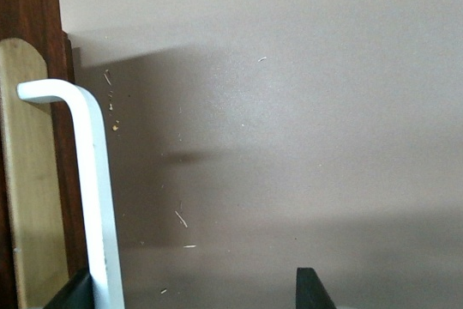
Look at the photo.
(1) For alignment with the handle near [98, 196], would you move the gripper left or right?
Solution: Left, judging by the image.
